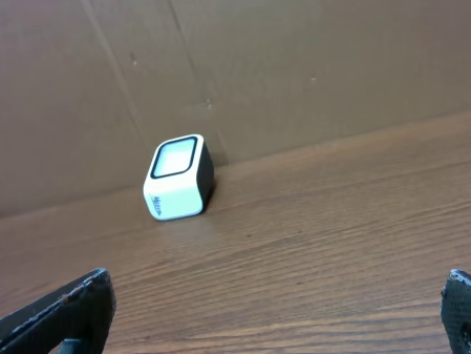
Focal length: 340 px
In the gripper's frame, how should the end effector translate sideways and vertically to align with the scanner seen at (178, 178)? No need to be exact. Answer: left by 15 cm, down by 16 cm
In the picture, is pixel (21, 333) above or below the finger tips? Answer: below
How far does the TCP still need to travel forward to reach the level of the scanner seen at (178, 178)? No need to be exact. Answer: 39 cm
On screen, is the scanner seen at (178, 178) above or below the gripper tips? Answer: above
